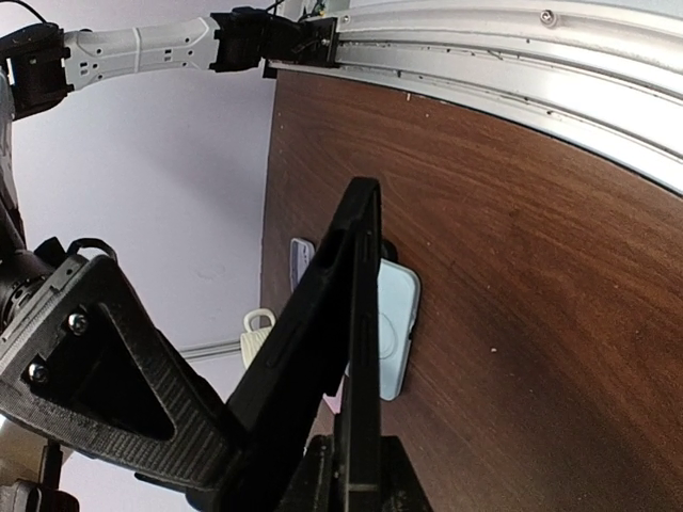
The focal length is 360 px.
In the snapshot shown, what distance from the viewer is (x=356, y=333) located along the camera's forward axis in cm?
9.5

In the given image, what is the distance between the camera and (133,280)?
2.432 feet

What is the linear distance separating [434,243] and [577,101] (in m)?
0.165

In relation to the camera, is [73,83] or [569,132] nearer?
[569,132]

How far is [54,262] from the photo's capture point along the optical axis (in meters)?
0.155

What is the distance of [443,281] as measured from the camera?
294mm

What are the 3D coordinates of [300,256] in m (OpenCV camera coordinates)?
(-0.081, -0.017, 0.570)

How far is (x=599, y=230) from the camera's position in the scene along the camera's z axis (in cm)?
17.0

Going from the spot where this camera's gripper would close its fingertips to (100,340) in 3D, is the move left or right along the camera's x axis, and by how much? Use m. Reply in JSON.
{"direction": "left", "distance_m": 0.083}

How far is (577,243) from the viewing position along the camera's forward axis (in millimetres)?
183

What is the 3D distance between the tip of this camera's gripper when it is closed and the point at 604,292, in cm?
16.8

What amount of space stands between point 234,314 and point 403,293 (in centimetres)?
72.3

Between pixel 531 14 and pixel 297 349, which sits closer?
pixel 297 349

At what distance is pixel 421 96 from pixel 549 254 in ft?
0.575

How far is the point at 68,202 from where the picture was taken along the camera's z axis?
0.577 metres

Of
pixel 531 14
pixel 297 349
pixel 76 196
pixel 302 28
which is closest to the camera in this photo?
pixel 297 349

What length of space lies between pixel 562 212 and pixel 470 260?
8.8 cm

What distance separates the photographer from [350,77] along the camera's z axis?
1.251 ft

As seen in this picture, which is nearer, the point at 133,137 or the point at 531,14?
the point at 531,14

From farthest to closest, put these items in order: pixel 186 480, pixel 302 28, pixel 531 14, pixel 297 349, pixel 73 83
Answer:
pixel 302 28, pixel 73 83, pixel 531 14, pixel 297 349, pixel 186 480

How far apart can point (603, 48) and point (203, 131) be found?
2.253 feet

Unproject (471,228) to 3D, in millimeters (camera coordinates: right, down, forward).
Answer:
(91, -29, 260)

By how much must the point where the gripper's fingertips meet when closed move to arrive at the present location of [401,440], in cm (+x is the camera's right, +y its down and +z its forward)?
(5.6, 14.4, 28.1)

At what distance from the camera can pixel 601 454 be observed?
16.9cm

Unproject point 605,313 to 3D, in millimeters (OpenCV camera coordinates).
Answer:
(147, 27, 170)

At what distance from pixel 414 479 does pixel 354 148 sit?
373 mm

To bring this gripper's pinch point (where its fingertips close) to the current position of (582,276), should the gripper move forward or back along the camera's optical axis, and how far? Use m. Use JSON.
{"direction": "forward", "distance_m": 0.090}
